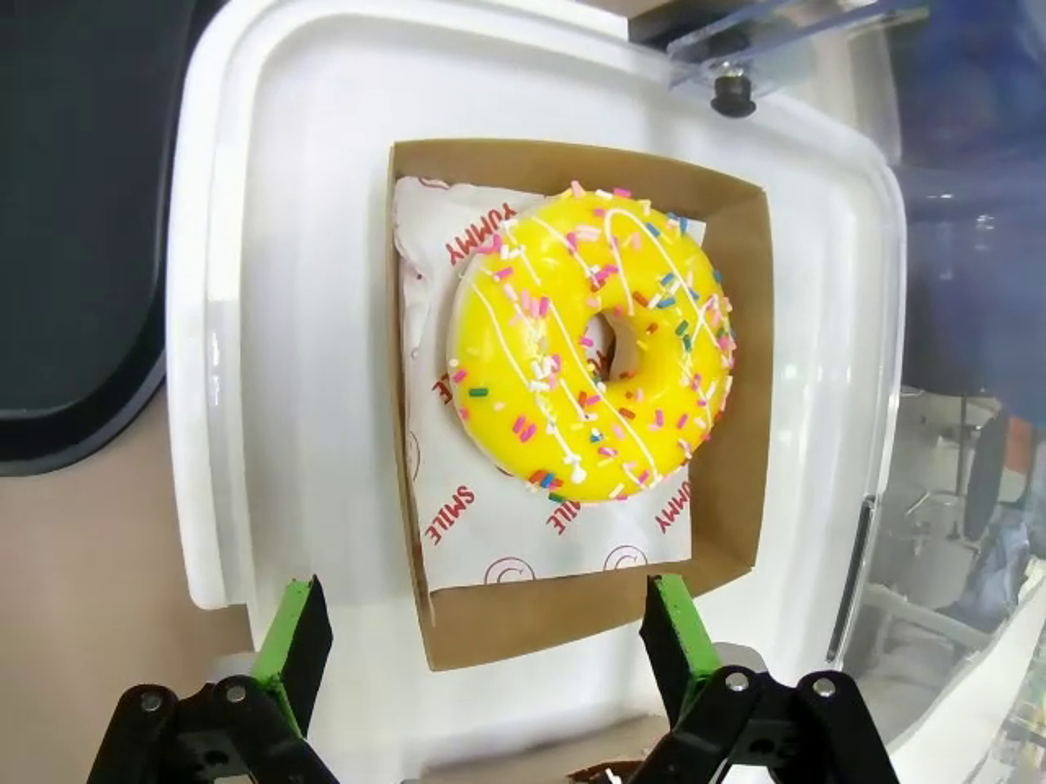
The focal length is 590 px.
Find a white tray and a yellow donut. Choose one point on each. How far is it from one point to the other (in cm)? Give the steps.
White tray: at (303, 89), depth ~ 13.8 cm
Yellow donut: at (582, 436), depth ~ 15.8 cm
Gap across the image ~ 12.2 cm
Depth gap = 15.8 - 13.8 = 2.0 cm
Distance = sqrt(gap across the image**2 + depth gap**2) = sqrt(12.2**2 + 2.0**2) = 12.4 cm
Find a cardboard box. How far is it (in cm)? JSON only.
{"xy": [481, 624], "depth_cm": 17.5}
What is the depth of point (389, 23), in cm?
13.7
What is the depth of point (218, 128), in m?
0.122
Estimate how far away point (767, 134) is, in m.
0.210
